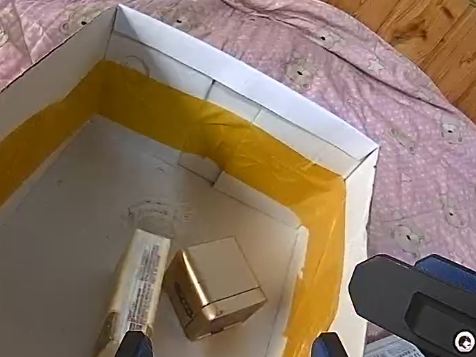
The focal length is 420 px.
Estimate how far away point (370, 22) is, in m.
0.579
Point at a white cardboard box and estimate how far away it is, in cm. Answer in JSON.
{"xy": [245, 111], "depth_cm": 30.8}
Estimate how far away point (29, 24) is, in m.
0.367
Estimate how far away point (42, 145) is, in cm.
27.7
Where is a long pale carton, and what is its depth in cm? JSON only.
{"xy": [135, 293], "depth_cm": 23.6}
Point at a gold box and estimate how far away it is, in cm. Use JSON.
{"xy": [221, 286], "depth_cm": 26.9}
